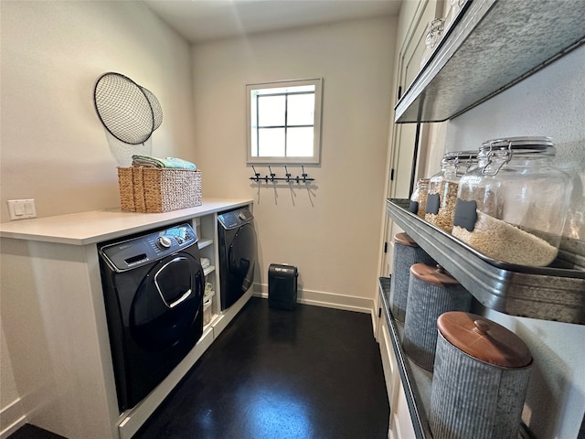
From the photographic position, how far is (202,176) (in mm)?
2717

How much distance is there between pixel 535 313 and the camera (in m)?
0.28

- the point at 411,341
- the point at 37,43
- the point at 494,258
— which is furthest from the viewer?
the point at 37,43

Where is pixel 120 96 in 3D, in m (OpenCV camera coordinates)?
(-1.30, -0.93, 1.80)

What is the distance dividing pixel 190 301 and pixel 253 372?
2.32ft

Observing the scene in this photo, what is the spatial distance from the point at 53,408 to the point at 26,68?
179 cm

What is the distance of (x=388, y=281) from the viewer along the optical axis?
120cm

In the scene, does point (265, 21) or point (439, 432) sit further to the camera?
point (265, 21)

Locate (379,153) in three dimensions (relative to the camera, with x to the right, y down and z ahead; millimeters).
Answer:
(820, -622, 2242)

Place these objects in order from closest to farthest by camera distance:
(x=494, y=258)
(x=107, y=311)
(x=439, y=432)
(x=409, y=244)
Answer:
1. (x=494, y=258)
2. (x=439, y=432)
3. (x=409, y=244)
4. (x=107, y=311)

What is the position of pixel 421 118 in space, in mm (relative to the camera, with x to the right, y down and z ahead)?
(558, -436, 1030)

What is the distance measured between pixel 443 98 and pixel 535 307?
704 mm

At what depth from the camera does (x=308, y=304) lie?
2.62 m

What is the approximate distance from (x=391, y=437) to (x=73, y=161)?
2.46 m

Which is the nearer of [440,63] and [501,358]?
[501,358]

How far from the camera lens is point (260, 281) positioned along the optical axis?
275cm

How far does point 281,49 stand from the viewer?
2287 millimetres

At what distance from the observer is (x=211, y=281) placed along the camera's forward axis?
2.00 m

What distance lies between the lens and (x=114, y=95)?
1759 millimetres

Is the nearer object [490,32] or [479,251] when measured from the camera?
[479,251]

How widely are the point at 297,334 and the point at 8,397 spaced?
1764mm

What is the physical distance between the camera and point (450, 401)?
475 mm

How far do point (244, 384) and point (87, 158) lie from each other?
6.10 ft
